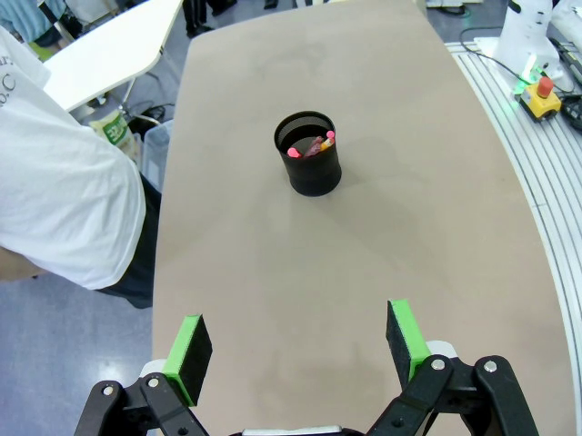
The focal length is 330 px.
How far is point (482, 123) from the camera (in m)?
0.486
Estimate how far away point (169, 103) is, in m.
2.180
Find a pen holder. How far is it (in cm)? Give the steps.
Pixel: (314, 176)
Endpoints: (301, 112), (314, 195)
Size in the image = √((314 - 301)² + (195 - 112)²) = 84 px
Real size ≈ 12.4 cm
Distance from the camera = focal length · real size / size in the image = 330 · 12.4 / 84 = 48.7 cm
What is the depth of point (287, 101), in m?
0.593
